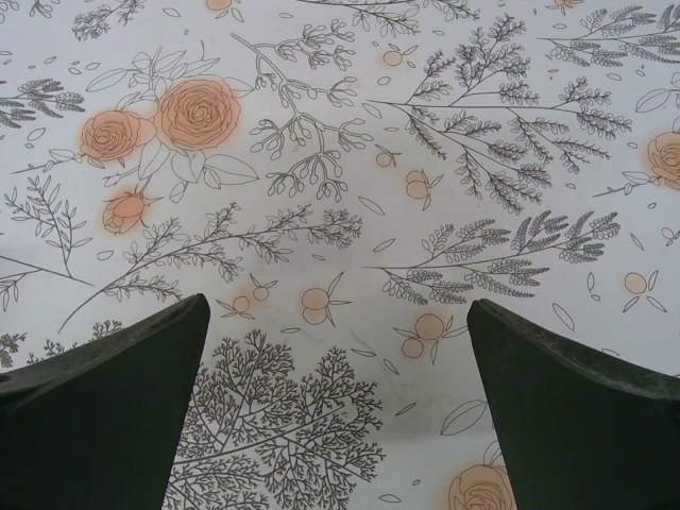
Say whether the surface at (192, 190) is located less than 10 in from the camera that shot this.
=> yes
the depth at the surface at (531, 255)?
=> approximately 7.0 in
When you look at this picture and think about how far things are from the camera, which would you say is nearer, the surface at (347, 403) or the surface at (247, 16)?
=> the surface at (347, 403)
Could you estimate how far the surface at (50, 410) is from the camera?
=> approximately 2.7 in
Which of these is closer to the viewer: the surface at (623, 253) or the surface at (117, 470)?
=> the surface at (117, 470)
